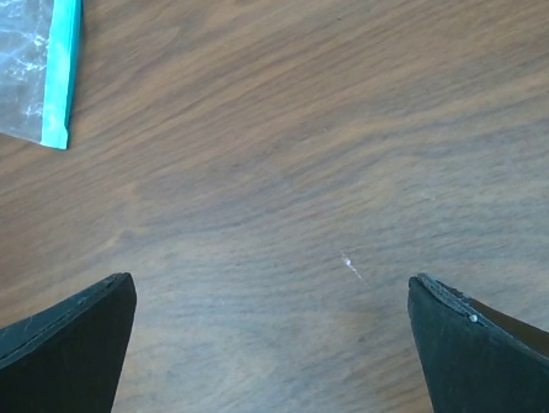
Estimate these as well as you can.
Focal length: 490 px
Seen from the camera, the spot at (233, 202) lies further off than the spot at (380, 381) by about 1.8 inches.
Seen from the camera, the spot at (185, 217) lies further off than the spot at (312, 323) by about 1.5 inches.
The vector from the spot at (312, 323) to the spot at (298, 371) has a length of 0.9 inches.
The camera depth at the spot at (259, 275) is 9.7 inches.
In camera coordinates, the spot at (298, 371) has a depth of 9.0 inches.
